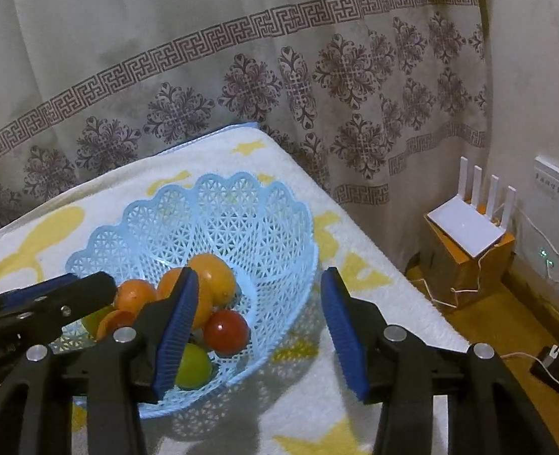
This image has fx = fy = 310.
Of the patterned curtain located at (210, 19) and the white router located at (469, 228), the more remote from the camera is the white router.
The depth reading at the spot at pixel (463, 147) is 31.2 inches.
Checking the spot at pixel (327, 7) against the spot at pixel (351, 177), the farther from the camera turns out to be the spot at pixel (351, 177).
